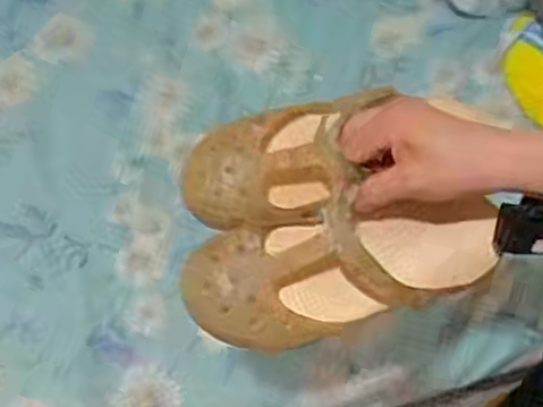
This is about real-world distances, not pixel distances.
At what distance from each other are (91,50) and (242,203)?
2.081 feet

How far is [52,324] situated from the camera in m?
0.993

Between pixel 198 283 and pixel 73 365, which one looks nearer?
pixel 198 283

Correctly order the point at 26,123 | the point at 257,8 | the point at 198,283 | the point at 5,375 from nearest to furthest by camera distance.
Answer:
the point at 198,283
the point at 5,375
the point at 26,123
the point at 257,8

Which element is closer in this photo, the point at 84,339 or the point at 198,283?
the point at 198,283

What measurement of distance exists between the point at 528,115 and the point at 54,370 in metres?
0.775

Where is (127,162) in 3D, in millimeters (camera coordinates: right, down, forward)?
(-213, -60, 1051)

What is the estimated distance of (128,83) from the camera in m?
1.068

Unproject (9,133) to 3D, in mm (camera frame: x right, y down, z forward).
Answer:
(-396, -106, 1069)

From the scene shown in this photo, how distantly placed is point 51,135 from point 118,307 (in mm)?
281

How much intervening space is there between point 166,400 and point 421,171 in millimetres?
626

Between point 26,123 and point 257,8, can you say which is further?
point 257,8

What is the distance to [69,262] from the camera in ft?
3.315

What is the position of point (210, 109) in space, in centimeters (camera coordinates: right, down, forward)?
(-9.6, -14.7, 111.3)

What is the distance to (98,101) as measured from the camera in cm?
106.6

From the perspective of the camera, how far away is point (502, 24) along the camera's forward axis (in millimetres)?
1131

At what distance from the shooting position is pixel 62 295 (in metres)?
1.003

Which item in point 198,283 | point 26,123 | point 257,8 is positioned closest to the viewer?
point 198,283

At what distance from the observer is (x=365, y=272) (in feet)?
1.634

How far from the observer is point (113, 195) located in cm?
104.2

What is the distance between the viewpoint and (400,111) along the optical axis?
0.480m

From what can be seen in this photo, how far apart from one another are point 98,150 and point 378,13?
0.502 metres

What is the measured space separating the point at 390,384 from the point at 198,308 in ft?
1.768
